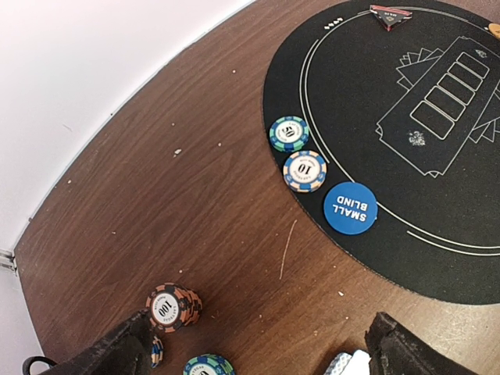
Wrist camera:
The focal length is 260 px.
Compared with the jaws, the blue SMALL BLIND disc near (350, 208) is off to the right.
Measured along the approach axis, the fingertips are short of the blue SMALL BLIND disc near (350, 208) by 135 millimetres.
